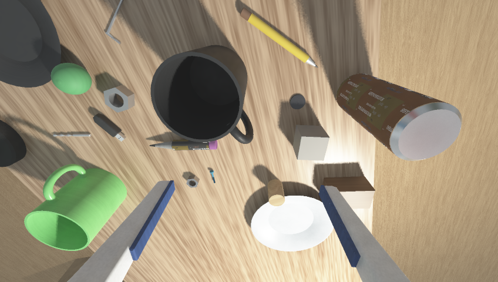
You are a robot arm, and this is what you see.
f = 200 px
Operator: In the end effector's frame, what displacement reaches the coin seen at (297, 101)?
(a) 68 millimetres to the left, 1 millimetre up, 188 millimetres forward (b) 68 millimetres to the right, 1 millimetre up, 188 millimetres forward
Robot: b
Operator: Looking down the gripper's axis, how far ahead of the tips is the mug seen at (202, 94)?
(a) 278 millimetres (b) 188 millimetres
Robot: b
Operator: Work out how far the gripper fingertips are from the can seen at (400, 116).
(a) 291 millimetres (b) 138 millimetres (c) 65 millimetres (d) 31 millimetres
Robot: b
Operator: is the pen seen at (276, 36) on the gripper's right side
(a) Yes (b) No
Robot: a
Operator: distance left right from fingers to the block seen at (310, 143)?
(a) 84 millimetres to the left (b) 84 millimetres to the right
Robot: b
